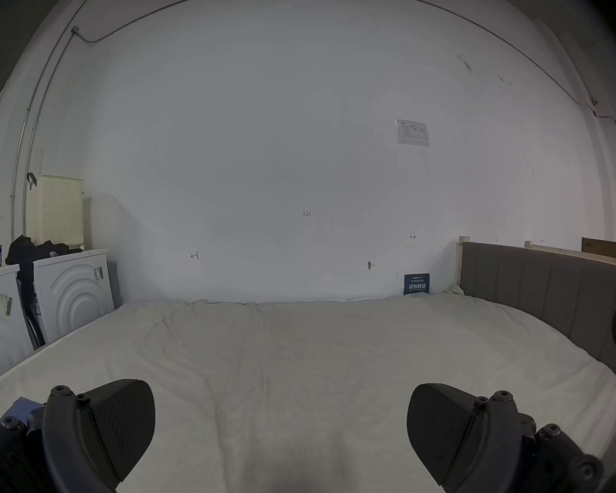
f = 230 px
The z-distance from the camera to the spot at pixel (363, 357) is 58.3 cm.
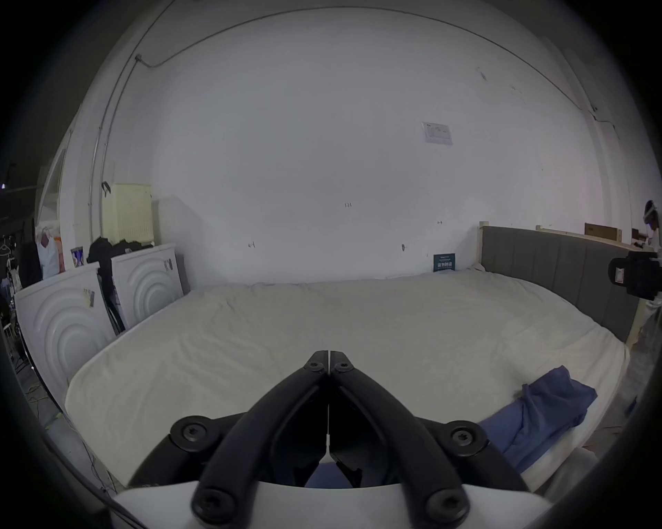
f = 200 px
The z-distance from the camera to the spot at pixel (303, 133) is 106.2 cm.
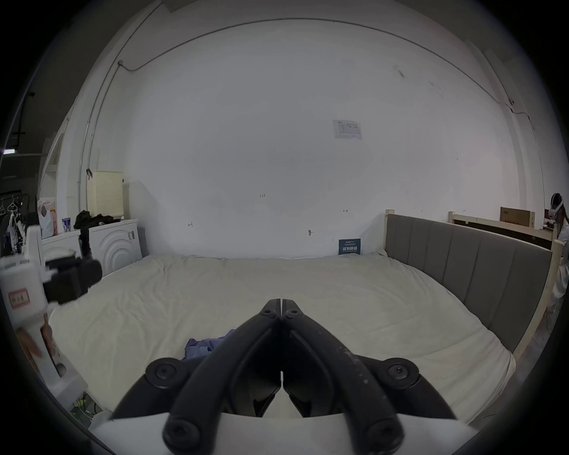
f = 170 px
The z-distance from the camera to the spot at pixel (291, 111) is 109.8 cm.
